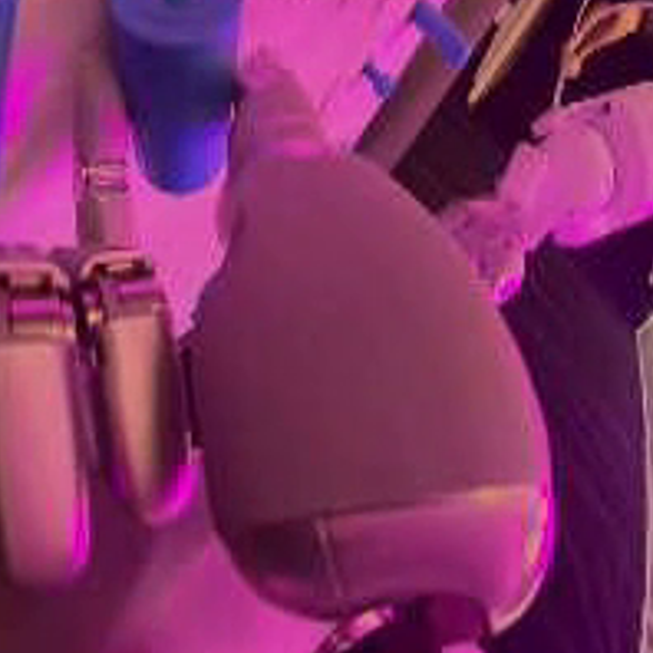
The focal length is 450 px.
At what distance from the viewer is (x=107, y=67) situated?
0.322 feet

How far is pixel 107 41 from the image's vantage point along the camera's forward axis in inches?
3.85

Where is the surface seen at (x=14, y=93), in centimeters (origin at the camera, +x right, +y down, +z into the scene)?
(-7.6, -4.5, 8.4)

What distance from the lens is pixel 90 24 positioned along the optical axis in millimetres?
90

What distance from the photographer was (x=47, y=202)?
0.122m

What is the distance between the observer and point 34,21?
7.5cm

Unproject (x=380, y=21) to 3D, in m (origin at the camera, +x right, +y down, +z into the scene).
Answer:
(0.037, -0.134, 0.228)

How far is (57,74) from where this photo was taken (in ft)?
0.301

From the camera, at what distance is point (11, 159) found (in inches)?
3.84

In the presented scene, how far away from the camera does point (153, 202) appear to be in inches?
6.83

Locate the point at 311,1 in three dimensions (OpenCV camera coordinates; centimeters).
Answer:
(-0.1, -9.2, 14.3)

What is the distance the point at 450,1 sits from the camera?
1.153 ft
